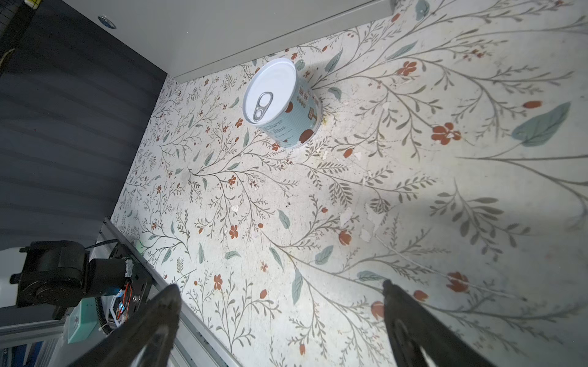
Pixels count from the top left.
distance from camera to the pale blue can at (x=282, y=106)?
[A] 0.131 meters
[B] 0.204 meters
B
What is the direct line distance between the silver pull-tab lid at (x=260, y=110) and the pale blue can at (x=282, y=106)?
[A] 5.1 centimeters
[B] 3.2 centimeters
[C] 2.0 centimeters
B
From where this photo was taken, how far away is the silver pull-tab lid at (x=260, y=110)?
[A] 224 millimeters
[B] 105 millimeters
A
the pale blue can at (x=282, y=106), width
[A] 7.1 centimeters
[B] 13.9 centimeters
A
